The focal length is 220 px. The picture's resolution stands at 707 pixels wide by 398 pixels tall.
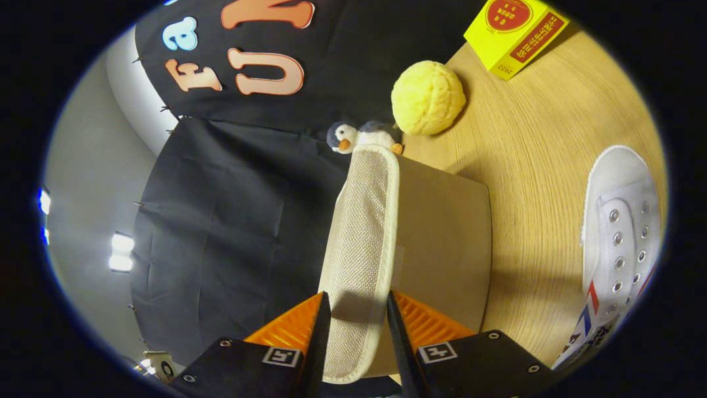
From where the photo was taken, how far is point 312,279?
3.129 feet

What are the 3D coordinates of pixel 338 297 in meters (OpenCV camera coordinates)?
(-0.010, 0.076, 0.133)

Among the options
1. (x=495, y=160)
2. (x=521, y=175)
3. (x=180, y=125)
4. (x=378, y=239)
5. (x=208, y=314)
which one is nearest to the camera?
(x=378, y=239)

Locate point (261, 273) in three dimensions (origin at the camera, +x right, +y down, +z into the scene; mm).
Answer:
(-437, 399, 899)

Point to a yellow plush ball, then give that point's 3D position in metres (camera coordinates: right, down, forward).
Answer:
[427, 96], at (0.122, -0.196, 0.306)

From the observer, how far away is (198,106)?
84.7cm

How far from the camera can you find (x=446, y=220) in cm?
19.8

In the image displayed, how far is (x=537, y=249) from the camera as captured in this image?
0.151 m

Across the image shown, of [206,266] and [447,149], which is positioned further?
[206,266]

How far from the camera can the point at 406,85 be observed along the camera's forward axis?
0.327 meters

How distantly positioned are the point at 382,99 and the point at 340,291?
0.777 meters

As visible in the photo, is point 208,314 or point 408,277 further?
point 208,314

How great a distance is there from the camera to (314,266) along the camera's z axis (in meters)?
0.976

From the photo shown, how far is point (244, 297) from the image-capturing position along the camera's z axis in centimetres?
83.7

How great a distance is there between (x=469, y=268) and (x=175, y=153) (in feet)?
4.666

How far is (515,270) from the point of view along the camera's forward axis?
0.170m

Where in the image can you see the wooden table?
[538,131]

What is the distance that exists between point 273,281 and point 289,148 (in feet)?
2.505

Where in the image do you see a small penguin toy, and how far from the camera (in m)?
[353,137], 0.572 m

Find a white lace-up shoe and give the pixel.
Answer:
(619, 236)

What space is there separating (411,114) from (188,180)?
3.740 feet
